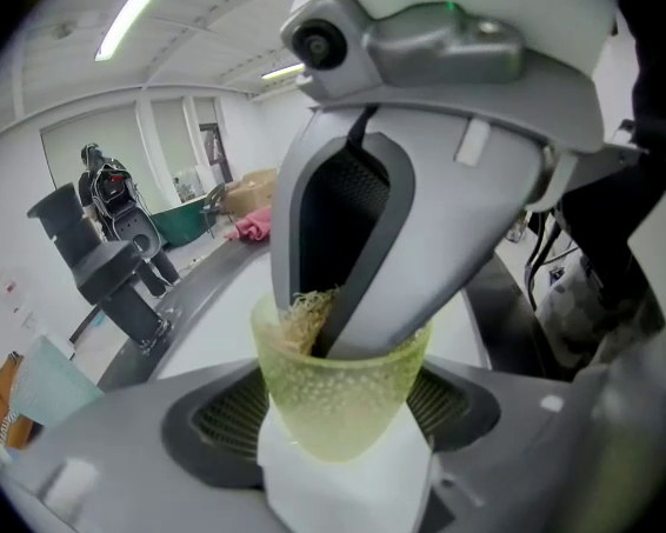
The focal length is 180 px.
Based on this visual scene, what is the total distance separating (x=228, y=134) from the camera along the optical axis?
132.97 inches

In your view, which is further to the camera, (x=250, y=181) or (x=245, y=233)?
(x=250, y=181)

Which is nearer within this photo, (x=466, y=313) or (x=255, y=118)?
(x=466, y=313)

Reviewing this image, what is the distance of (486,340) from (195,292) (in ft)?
1.165

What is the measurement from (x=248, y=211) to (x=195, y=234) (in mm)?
947

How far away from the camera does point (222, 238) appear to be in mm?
2337

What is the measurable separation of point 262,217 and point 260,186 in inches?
113.81

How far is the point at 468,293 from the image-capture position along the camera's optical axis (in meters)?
0.177

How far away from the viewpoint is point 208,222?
250.8 centimetres

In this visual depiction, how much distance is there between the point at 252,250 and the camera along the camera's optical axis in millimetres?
296

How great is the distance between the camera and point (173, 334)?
0.517ft

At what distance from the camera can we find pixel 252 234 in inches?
11.94

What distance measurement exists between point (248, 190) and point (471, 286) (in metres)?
3.096

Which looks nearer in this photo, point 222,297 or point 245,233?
point 222,297

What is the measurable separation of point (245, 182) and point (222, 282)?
11.014 ft

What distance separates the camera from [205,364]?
5.81 inches

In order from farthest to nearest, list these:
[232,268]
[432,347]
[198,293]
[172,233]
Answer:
[172,233], [232,268], [198,293], [432,347]

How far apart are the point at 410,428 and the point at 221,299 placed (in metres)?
0.253

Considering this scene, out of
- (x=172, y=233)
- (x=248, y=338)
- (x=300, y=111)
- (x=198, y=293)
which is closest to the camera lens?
(x=248, y=338)

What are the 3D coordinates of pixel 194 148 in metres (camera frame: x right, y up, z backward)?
(-2.796, 2.420, -2.705)

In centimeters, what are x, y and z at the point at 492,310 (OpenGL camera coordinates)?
(17.4, -4.6, -15.1)

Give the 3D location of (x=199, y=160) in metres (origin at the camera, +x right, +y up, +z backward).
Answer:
(-2.765, 2.229, -2.889)

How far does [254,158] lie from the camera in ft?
13.806
